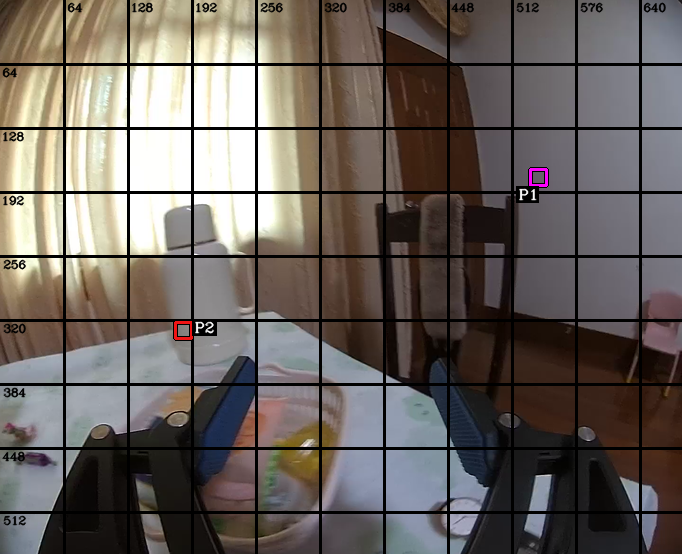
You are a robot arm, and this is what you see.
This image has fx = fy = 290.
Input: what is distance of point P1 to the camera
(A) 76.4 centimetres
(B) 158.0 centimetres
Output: B
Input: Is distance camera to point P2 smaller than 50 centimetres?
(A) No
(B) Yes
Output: B
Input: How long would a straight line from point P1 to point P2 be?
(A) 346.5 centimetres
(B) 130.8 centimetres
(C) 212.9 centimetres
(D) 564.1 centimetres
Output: C
